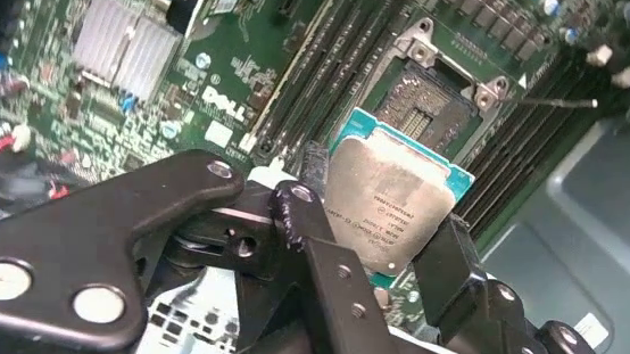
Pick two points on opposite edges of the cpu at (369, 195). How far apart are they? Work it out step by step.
True span ≈ 4.1 cm
Edge pixels: (328, 169), (432, 235)
Span in pixels = √((432 − 328)² + (235 − 169)²) = 123 px
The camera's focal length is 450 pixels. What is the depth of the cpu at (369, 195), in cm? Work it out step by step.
Depth = focal length × true span ÷ span in pixels = 450 × 4.1 ÷ 123 = 15.0 cm
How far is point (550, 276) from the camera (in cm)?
24.5
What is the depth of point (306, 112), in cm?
26.3
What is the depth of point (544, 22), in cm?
24.8
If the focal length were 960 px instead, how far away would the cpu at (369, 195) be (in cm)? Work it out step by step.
Depth = focal length × true span ÷ span in pixels = 960 × 4.1 ÷ 123 = 32.0 cm
